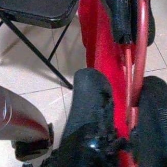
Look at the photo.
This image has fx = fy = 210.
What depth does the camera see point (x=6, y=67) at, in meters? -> 1.090 meters
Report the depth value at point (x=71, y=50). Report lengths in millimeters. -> 1143 millimeters
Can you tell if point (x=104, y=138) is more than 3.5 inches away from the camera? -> No
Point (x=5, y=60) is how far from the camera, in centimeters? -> 111.7 centimeters
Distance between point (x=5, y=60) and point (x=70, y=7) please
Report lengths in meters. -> 0.516 meters
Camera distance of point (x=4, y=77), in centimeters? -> 106.1 centimeters
